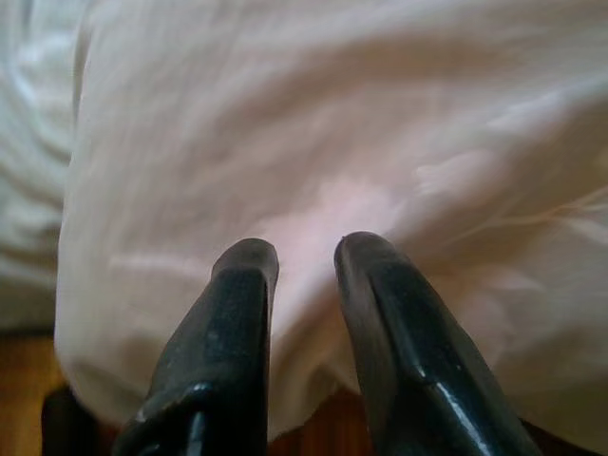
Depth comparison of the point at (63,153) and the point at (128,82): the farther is the point at (63,153).
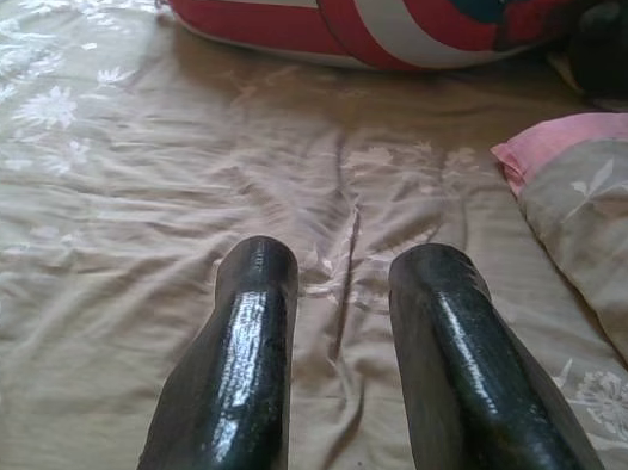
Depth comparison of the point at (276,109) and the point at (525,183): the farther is the point at (276,109).
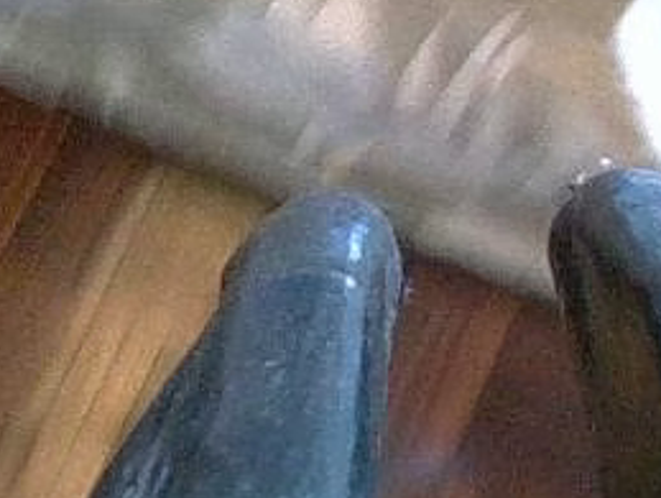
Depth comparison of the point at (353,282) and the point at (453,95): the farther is the point at (453,95).
